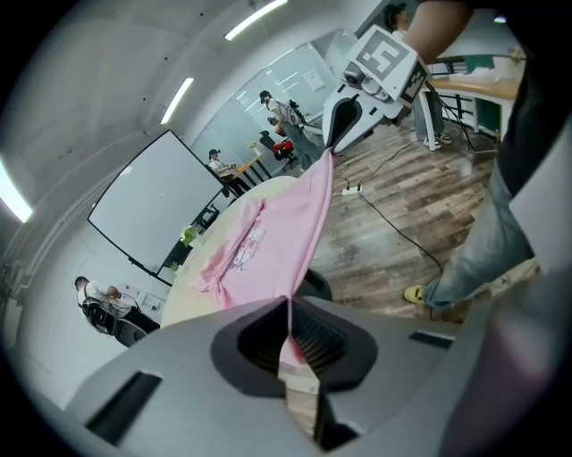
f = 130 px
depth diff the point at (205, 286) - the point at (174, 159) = -65 cm
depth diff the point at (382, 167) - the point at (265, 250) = 100 cm
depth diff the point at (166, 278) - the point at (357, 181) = 75 cm
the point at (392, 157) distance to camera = 128 cm
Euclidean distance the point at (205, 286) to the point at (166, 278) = 298 cm
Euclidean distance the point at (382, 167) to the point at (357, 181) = 36 cm
